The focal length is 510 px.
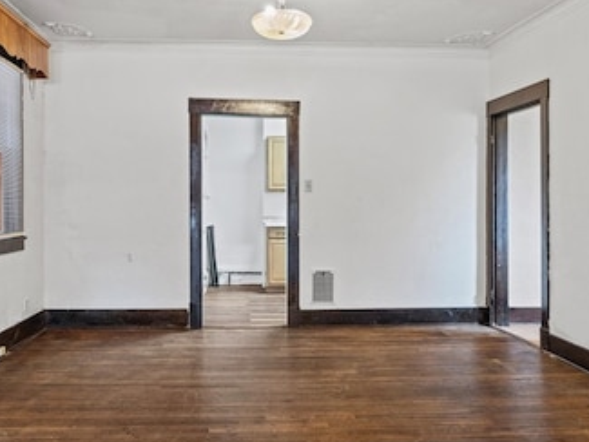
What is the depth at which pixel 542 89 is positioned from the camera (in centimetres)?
419

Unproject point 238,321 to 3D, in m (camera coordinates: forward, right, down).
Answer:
(5.07, -0.57, 0.99)

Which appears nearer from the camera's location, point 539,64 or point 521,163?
point 539,64

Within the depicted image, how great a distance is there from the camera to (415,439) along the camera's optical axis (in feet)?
8.64

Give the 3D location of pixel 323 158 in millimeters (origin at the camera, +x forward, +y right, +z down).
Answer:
(4919, 261, -605)

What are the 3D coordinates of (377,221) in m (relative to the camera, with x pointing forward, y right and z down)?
(5.03, 0.79, 0.00)

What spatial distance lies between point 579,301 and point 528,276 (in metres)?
1.37

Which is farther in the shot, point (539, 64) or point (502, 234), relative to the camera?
point (502, 234)

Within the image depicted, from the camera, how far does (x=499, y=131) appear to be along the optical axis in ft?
16.4

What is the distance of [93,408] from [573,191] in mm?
3565

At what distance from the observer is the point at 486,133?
16.7 feet

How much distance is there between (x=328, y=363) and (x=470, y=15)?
2896mm

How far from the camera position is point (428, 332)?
4761mm

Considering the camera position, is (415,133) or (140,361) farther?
(415,133)

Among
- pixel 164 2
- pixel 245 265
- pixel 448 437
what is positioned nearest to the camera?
pixel 448 437

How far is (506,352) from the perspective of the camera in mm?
4204

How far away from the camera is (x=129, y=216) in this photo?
15.4 ft

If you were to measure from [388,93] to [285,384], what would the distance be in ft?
9.80

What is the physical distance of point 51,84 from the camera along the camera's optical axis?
14.9 ft

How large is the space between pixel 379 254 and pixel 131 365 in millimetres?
2535

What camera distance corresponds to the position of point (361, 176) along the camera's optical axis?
16.4 ft

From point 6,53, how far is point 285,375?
3.13 meters

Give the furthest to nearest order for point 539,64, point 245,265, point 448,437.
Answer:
point 245,265
point 539,64
point 448,437
